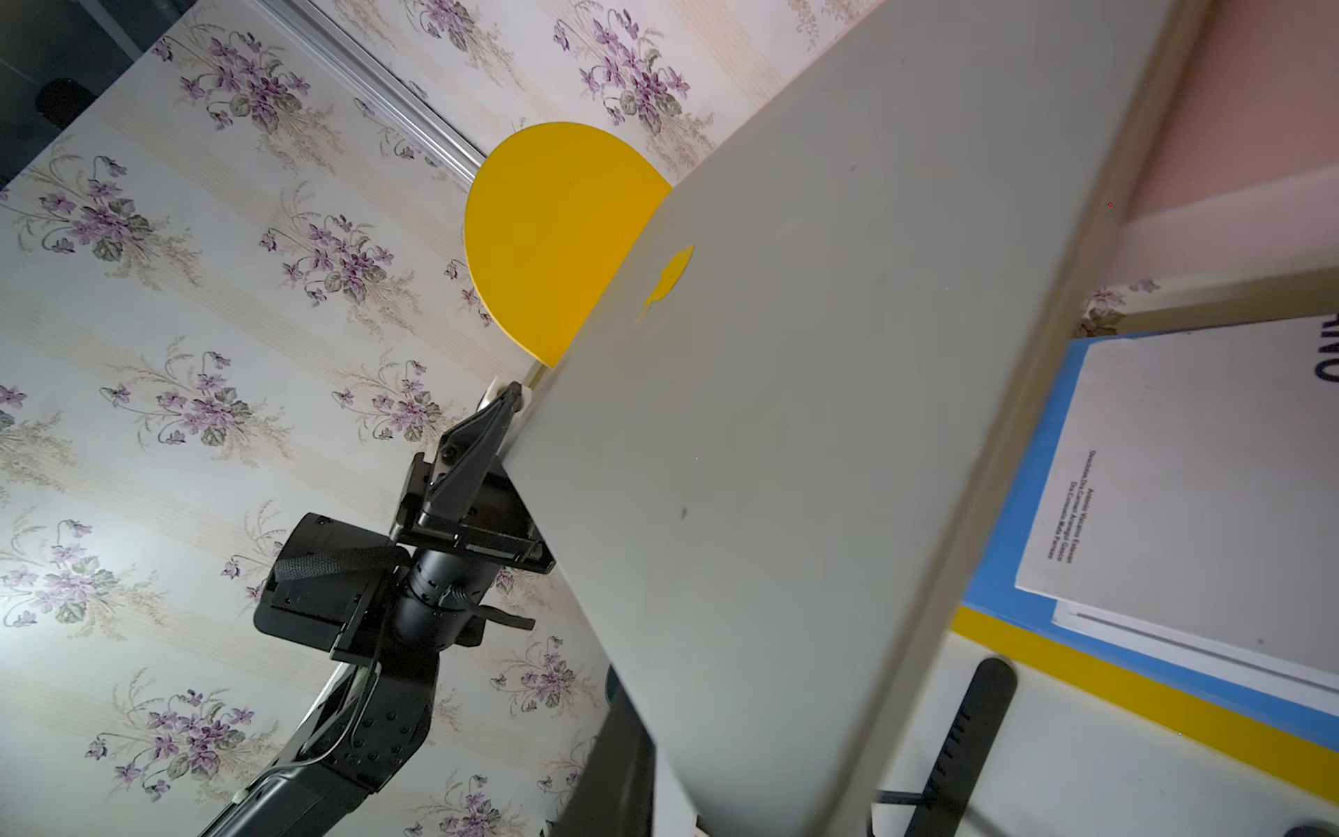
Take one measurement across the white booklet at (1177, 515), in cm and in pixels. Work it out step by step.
Actual span: about 15.9 cm
Edges: (1177, 333), (1177, 663)
Span in the image = 663 - 333 = 330 px
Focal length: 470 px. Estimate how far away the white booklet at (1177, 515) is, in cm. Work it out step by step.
Depth = focal length * actual span / span in the image = 470 * 15.9 / 330 = 22.6 cm
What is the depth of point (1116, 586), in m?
0.219
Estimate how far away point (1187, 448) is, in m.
0.227
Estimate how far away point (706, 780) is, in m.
0.066
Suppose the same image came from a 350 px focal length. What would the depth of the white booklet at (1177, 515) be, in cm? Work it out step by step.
Depth = focal length * actual span / span in the image = 350 * 15.9 / 330 = 16.9 cm
